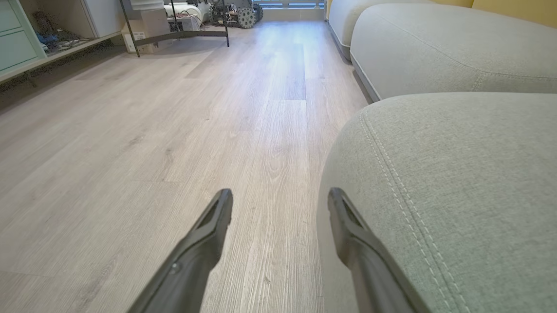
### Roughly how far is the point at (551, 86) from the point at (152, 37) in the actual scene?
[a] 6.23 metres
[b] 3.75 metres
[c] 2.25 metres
c

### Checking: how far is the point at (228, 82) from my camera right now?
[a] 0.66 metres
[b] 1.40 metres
b

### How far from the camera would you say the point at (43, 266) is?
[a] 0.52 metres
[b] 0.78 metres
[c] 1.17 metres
a

